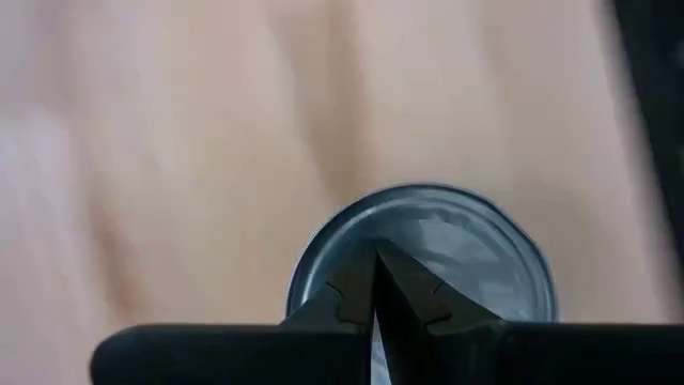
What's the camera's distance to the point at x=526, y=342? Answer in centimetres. Approximately 3.5cm
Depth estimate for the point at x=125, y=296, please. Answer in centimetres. Approximately 13.6cm
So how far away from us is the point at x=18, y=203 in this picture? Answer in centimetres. Approximately 13.4cm
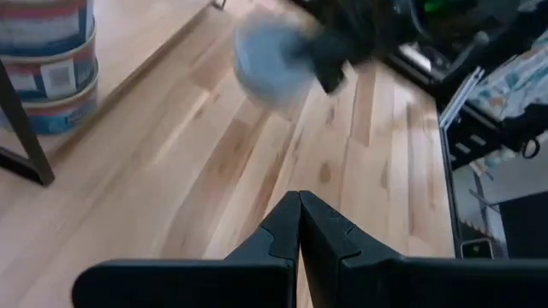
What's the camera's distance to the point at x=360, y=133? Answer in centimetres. Approximately 48.5cm
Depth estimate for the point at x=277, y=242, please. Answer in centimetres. Approximately 6.5cm
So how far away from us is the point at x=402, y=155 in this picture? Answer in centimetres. Approximately 50.6cm
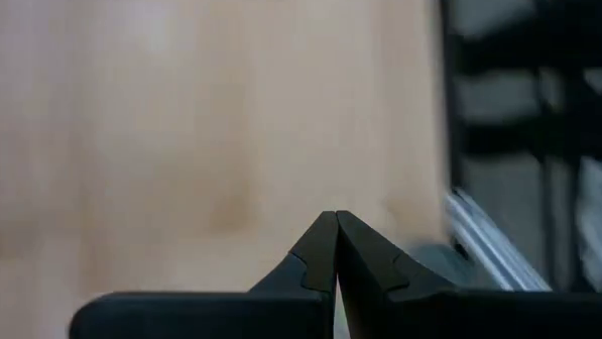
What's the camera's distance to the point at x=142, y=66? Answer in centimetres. Approximately 16.3cm
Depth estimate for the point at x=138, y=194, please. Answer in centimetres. Approximately 16.2cm
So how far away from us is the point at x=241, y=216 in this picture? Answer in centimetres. Approximately 18.1cm
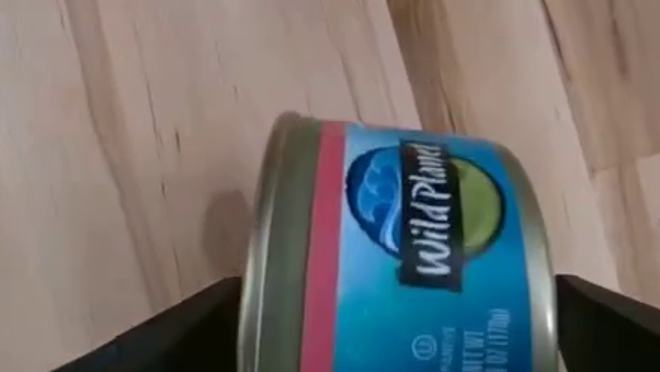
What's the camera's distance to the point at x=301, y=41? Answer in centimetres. Approximately 15.4cm
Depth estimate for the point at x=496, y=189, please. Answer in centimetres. Approximately 8.3cm
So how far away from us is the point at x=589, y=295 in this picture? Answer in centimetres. Approximately 8.8cm
